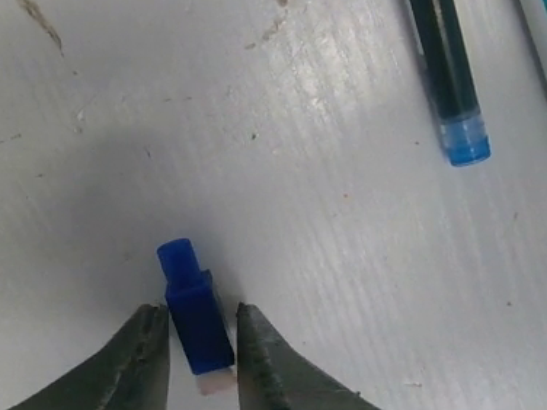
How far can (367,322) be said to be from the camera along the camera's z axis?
0.510 ft

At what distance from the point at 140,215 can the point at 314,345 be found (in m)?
0.059

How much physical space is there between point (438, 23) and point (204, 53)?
2.08 inches

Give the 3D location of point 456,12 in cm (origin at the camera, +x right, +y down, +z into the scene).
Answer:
(4.0, -4.3, 13.6)

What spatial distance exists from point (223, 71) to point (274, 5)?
0.019 metres

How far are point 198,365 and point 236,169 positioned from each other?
50mm

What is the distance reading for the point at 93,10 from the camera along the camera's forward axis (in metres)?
0.132

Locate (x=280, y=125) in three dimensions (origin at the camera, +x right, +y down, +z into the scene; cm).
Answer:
(0.1, -1.9, 14.2)

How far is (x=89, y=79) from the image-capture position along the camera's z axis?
13.5 cm

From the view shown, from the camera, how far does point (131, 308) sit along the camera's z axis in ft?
0.484

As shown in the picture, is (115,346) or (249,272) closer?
(115,346)

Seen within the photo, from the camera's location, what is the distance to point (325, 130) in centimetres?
14.4

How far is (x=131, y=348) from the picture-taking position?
0.342 feet

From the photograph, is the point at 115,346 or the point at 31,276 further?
the point at 31,276

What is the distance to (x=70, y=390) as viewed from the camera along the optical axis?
8.3cm

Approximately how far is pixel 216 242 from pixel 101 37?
0.187 ft

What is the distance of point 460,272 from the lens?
0.510 ft

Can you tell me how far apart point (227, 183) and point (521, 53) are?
0.076 m

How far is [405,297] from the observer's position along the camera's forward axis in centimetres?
15.5

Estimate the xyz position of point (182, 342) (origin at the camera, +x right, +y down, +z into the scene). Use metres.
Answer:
(-0.023, 0.034, 0.139)
